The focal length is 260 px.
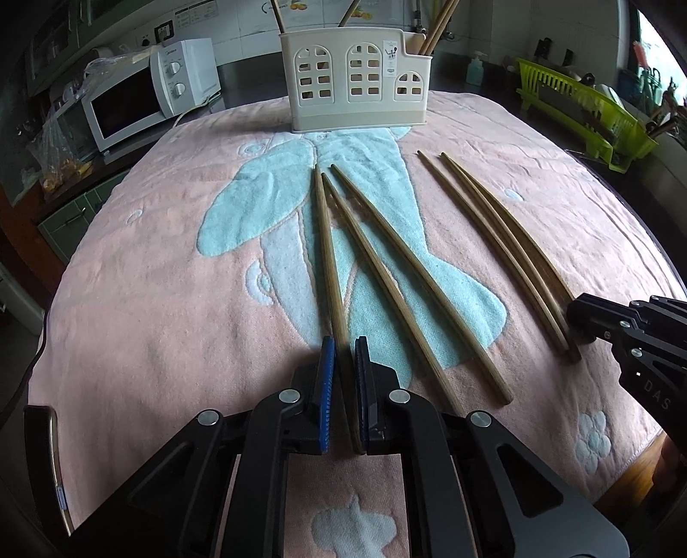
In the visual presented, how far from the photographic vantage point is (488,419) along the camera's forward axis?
0.206 ft

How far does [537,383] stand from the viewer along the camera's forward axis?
0.109 meters

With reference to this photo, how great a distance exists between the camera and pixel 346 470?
94mm

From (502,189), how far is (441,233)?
108 mm

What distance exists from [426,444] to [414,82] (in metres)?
0.377

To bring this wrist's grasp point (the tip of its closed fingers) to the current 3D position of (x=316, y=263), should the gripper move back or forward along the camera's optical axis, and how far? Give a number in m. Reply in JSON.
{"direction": "forward", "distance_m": 0.038}

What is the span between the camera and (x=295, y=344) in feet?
0.438

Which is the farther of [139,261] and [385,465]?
[139,261]

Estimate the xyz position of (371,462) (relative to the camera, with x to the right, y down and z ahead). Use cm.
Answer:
(1.1, 8.2, 9.6)

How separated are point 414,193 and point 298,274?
0.123 metres

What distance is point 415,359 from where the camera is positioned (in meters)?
0.126

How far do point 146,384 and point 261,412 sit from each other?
0.106 metres

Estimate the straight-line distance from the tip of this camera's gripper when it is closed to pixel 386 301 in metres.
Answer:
0.036

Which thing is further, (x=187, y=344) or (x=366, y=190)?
(x=366, y=190)

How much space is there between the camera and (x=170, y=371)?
0.120m

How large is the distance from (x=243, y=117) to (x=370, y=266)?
1.357 feet

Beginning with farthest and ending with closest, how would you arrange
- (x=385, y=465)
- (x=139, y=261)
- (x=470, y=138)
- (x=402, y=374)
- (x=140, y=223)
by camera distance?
(x=470, y=138), (x=140, y=223), (x=139, y=261), (x=402, y=374), (x=385, y=465)

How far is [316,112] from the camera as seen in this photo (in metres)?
0.290

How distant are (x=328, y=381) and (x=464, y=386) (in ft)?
0.239

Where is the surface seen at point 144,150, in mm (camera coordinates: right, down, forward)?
(-527, -330, 482)

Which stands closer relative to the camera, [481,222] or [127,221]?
[481,222]

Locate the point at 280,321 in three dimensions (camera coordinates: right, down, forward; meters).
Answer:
(-0.037, 0.024, 0.142)

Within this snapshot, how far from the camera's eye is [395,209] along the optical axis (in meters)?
0.198

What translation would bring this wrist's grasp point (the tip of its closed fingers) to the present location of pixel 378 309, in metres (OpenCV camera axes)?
(0.018, -0.017, 0.016)

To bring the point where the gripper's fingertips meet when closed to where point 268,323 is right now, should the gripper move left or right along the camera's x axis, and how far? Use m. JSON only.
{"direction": "left", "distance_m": 0.043}

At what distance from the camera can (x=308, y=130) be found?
1.011ft

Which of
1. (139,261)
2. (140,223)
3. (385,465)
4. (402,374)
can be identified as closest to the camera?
(385,465)
